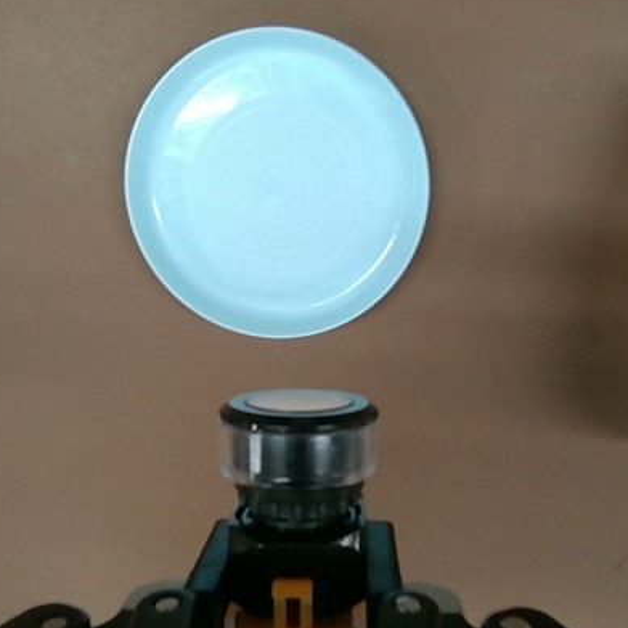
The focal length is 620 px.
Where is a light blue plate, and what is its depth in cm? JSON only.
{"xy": [277, 166], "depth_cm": 39.0}
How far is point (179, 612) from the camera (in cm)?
11.4
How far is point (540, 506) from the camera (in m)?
0.47
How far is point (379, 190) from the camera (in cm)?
39.3
